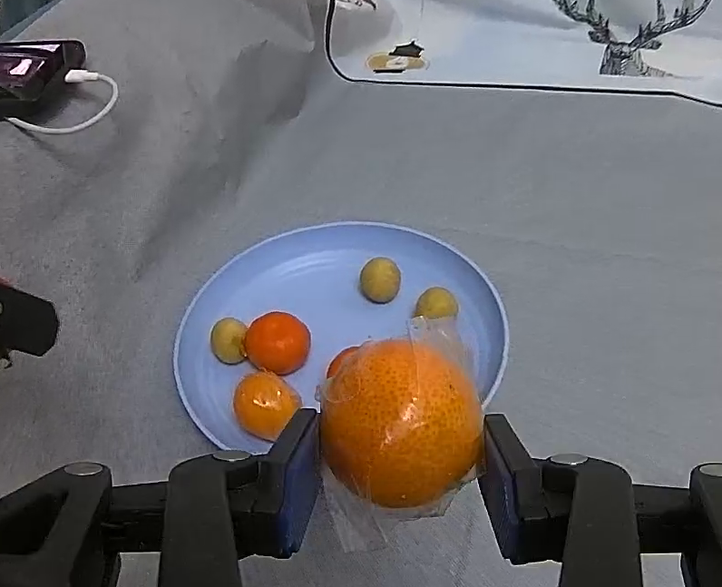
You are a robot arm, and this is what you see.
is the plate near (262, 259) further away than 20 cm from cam yes
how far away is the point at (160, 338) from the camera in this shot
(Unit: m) approx. 0.420 m
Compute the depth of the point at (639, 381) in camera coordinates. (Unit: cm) approx. 37.8 cm
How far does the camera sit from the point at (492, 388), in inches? approx. 14.1 in
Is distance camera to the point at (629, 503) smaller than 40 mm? no
